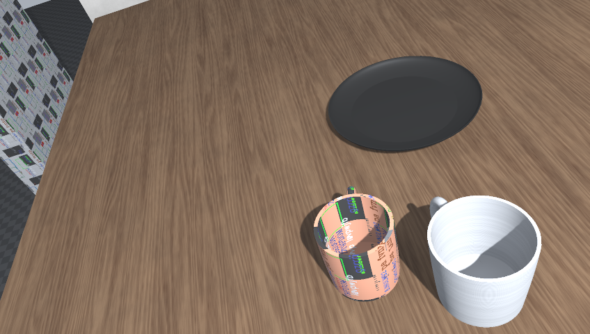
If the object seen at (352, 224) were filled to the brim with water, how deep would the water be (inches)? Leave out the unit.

3.1

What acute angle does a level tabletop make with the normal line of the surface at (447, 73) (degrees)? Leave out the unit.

69

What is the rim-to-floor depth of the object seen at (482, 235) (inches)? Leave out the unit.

3.4

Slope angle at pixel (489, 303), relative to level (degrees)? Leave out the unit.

87

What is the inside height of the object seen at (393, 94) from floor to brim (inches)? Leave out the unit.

0.7

